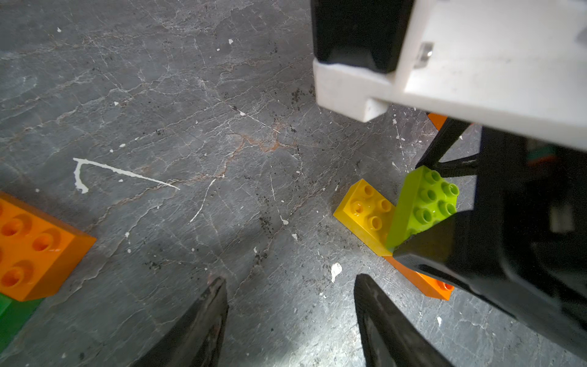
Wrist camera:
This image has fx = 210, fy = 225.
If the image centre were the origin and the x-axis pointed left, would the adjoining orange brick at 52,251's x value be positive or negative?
positive
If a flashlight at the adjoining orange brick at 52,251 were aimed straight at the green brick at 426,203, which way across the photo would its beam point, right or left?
right
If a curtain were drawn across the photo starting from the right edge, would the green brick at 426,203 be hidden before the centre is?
yes
